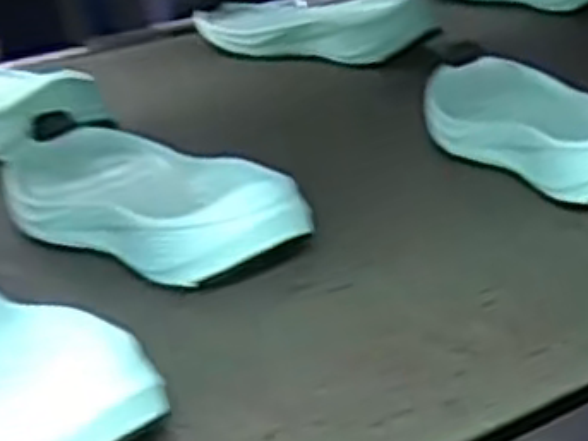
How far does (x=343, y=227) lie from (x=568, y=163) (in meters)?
0.12

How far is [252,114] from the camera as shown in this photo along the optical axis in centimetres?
77.0

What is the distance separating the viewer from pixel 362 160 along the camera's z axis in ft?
2.11

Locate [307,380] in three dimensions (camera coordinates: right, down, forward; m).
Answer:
(0.006, 0.062, 0.408)

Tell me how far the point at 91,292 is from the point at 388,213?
152 millimetres

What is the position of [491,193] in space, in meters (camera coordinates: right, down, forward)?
(0.107, -0.016, 0.555)

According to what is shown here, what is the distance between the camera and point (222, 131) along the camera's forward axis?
736mm

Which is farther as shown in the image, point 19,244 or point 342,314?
point 19,244

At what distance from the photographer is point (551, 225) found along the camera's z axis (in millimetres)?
505

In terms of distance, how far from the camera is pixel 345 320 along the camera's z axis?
451 mm

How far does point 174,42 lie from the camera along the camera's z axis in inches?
37.12

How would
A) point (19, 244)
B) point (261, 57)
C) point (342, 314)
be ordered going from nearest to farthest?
point (342, 314) → point (19, 244) → point (261, 57)

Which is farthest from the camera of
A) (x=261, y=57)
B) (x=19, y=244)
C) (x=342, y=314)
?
(x=261, y=57)

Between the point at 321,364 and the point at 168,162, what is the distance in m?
0.23

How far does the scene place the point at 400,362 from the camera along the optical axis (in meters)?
0.41

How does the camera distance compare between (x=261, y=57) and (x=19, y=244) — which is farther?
(x=261, y=57)

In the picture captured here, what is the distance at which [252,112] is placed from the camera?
775 mm

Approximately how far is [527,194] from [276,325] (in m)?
0.17

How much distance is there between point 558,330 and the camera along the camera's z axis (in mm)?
406

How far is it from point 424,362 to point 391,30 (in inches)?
18.21

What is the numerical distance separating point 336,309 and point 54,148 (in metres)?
0.25

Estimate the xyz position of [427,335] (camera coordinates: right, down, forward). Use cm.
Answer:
(5.5, 4.7, 42.3)
